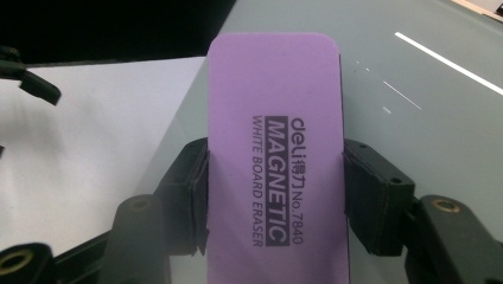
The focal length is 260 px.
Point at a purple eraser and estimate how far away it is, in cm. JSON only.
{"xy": [278, 238], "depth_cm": 7.8}
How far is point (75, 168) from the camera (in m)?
0.313
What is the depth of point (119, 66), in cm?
46.0
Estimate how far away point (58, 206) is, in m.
0.280
